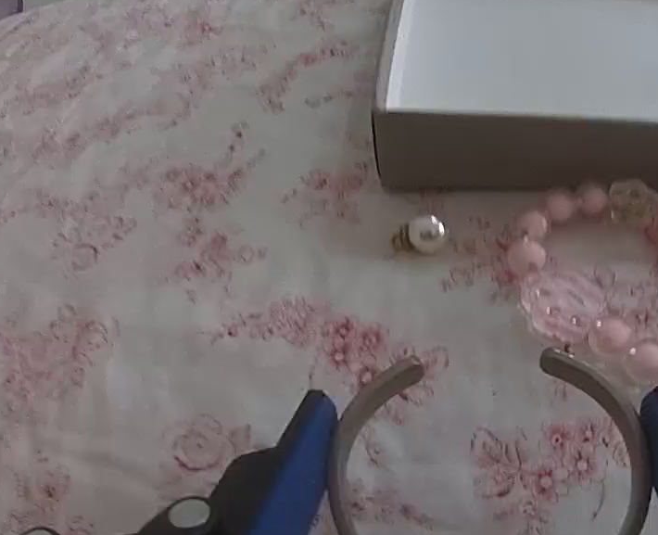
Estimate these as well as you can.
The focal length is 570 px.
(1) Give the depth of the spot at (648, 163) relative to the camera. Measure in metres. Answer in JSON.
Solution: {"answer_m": 0.175}
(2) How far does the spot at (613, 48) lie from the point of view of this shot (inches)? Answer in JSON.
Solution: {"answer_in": 10.0}
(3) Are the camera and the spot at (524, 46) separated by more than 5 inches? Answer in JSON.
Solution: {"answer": true}
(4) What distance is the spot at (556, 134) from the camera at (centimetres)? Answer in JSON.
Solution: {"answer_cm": 17.3}
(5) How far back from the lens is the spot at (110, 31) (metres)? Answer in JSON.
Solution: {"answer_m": 0.362}
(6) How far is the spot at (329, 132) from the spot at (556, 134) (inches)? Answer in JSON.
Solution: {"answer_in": 3.9}
